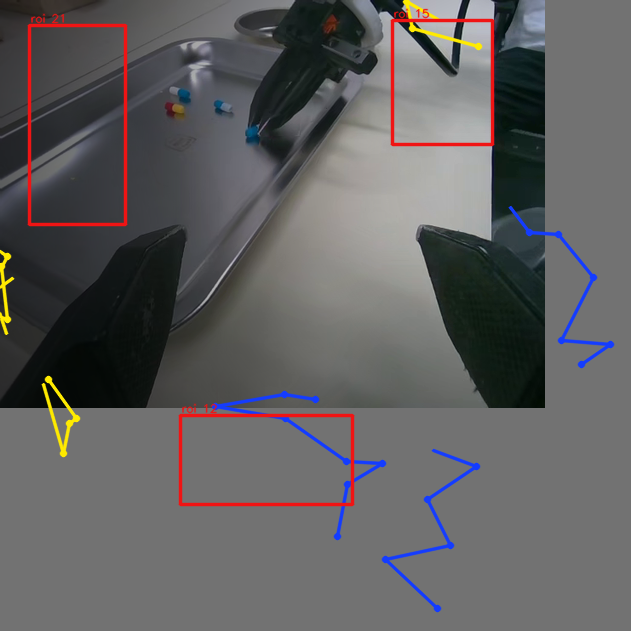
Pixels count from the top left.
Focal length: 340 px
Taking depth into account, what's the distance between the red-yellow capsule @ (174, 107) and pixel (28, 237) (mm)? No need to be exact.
156 mm
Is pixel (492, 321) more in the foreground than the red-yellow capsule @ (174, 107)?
Yes
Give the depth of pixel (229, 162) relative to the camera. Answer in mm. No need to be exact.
249 mm
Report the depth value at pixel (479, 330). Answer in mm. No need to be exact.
73 mm
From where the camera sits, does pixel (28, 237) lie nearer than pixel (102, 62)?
Yes
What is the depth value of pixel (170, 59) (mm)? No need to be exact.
347 mm
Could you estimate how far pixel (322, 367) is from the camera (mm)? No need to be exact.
147 mm
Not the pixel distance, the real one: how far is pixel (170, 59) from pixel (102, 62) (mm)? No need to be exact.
99 mm
